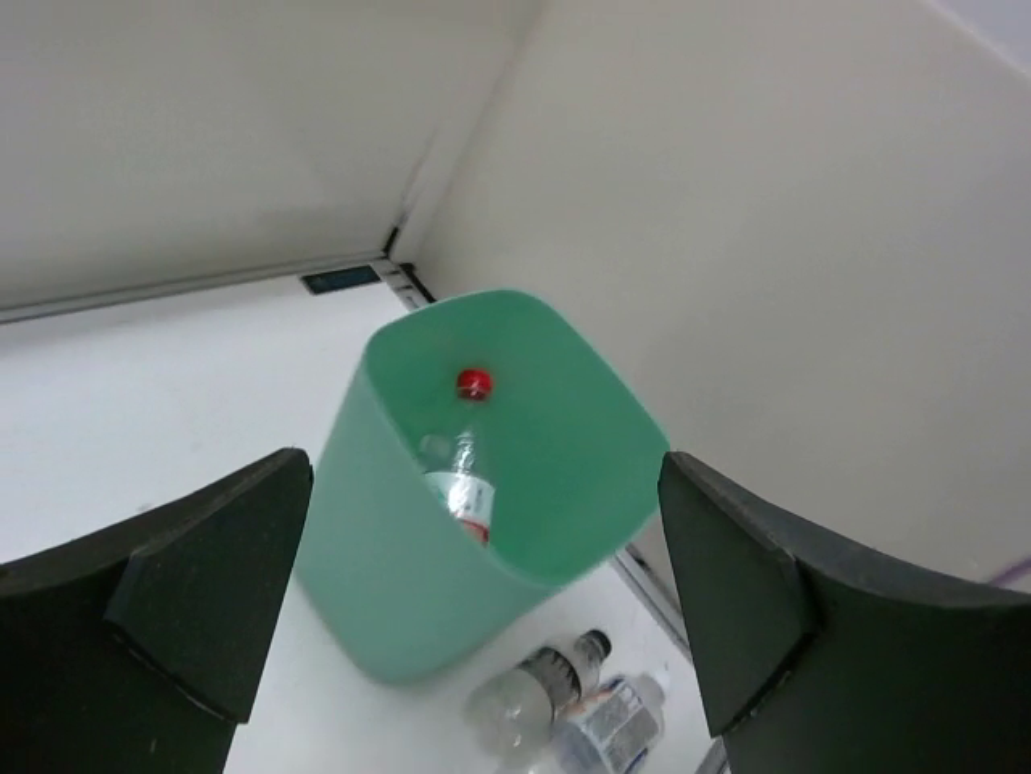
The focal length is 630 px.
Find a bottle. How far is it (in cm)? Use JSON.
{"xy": [513, 710], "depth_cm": 51.1}
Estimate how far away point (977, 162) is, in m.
0.478
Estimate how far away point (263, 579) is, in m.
0.124
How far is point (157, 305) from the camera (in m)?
0.641
